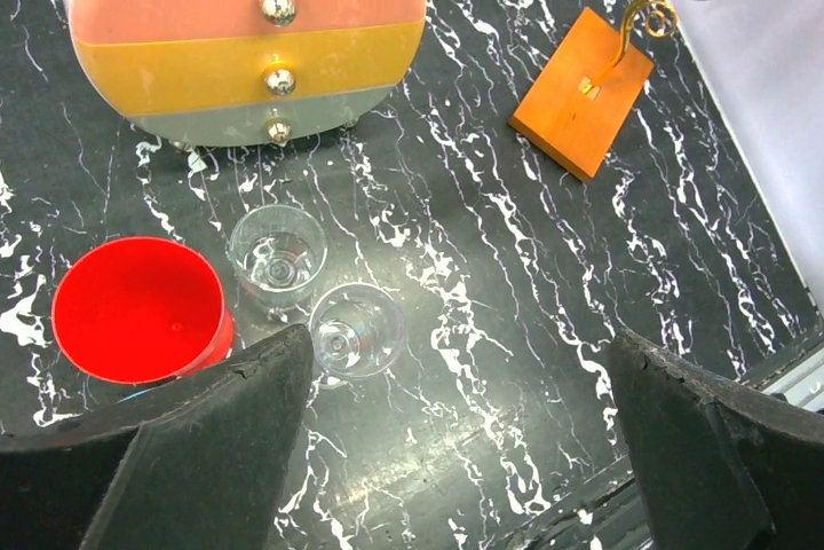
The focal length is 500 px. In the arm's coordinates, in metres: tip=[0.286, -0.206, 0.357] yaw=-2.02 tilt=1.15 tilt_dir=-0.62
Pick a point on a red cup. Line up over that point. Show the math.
Red cup: at (140, 307)
Spot straight below the gripper: (333, 380)
Error right in the picture: about -0.144 m
Error up in the picture: about 0.044 m
Picture right, in the arm's axes = (cos(yaw), sin(yaw)) = (cos(-2.02), sin(-2.02)) = (-0.434, -0.901)
Picture up, in the arm's axes = (-sin(yaw), cos(yaw)) = (0.901, -0.434)
Move = error right * picture right + error up * picture up = -0.144 * (-0.434, -0.901) + 0.044 * (0.901, -0.434) = (0.102, 0.111) m
Target = tip + move = (0.286, -0.206) + (0.102, 0.111) = (0.388, -0.095) m
Length of the move = sqrt(0.102^2 + 0.111^2) = 0.151 m
Lined up before moving (within 0.02 m)? 0.151 >= 0.02, so no
